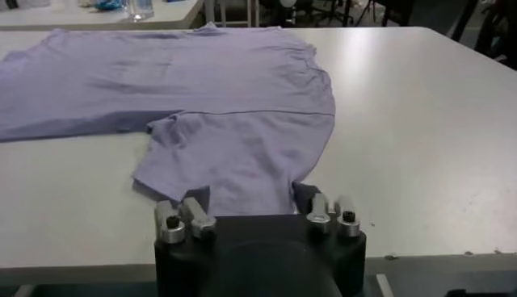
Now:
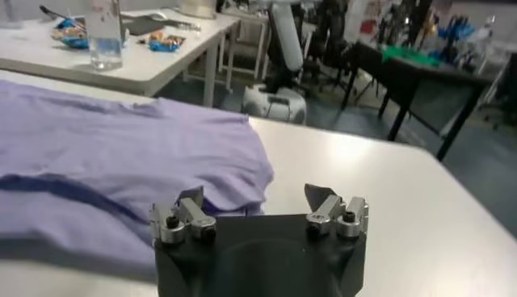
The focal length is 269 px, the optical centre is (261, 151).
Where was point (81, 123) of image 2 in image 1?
[164, 46]
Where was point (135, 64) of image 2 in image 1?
[166, 9]
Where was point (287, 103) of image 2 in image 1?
hidden
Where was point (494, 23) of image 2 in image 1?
out of view
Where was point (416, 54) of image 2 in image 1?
out of view
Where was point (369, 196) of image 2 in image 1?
[390, 54]
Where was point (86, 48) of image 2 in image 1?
[116, 8]
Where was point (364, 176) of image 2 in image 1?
[383, 45]
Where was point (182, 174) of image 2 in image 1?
[254, 59]
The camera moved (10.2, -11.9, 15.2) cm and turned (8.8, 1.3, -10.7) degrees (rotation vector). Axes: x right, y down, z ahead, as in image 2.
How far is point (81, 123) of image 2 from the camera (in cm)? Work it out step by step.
Same point in image 1: (164, 46)
Lens distortion: small
With the camera's turn undone = (164, 46) rotated by (-8.8, -1.3, 10.7) degrees = (179, 75)
Shift in x = 179 − 81 = 98 px
Pixels from centre = 179 − 261 = -82 px
Depth = (focal length × move right − pixels from centre × move ahead) / shift = (269 × 10.2 − (-82) × 15.2) / 98 = (2743.8 − (-1246.4)) / 98 = 3990.2 / 98 = 40.7 cm
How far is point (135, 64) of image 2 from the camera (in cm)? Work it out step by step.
Same point in image 1: (166, 9)
Lens distortion: small
With the camera's turn undone = (166, 9) rotated by (-8.8, -1.3, 10.7) degrees = (189, 43)
Shift in x = 189 − 135 = 54 px
Pixels from centre = 189 − 261 = -72 px
Depth = (focal length × move right − pixels from centre × move ahead) / shift = (269 × 10.2 − (-72) × 15.2) / 54 = (2743.8 − (-1094.4)) / 54 = 3838.2 / 54 = 71.1 cm
